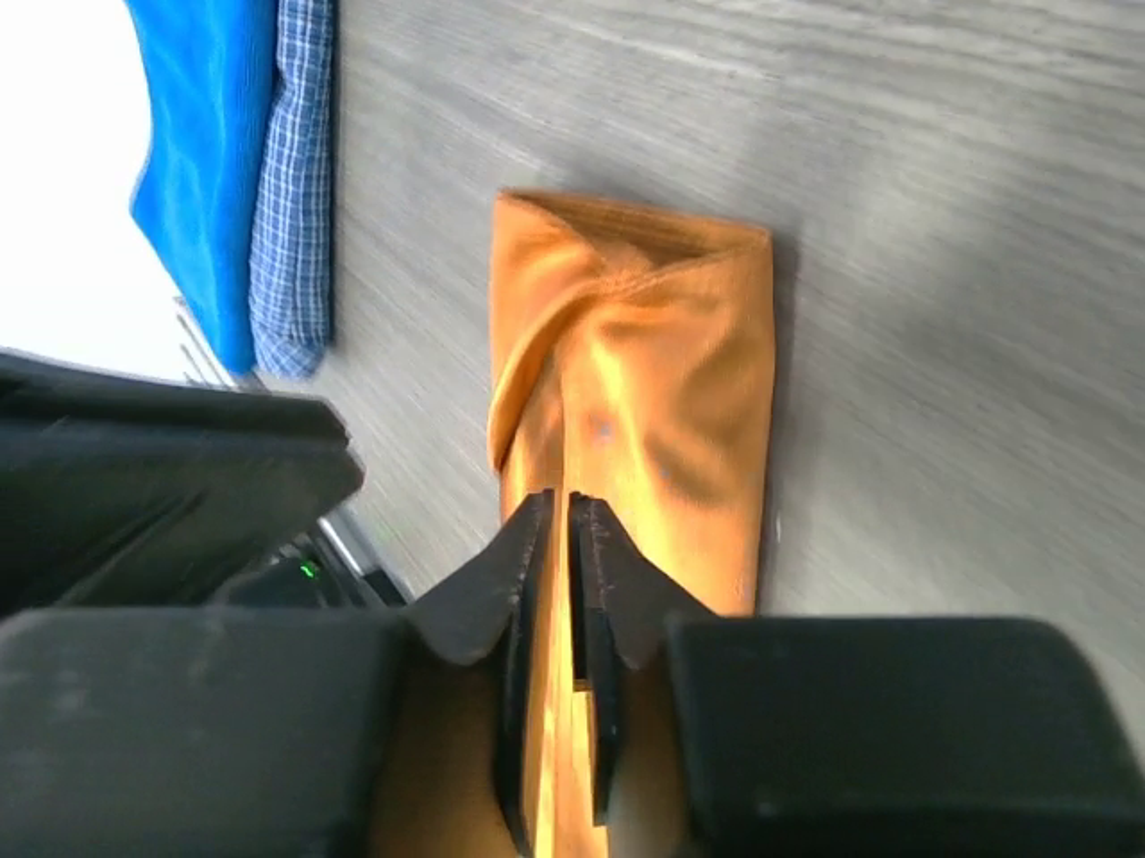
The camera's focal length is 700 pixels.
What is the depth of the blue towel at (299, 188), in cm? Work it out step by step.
Real size ≈ 2.9 cm
Edge pixels: (261, 188), (330, 189)
Apparent size = √((330 - 261)² + (189 - 188)²) = 69 px
Distance from the camera = focal length · real size / apparent size = 700 · 2.9 / 69 = 29.4 cm
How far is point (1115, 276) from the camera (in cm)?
10.6
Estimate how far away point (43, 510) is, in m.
0.139
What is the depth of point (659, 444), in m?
0.160
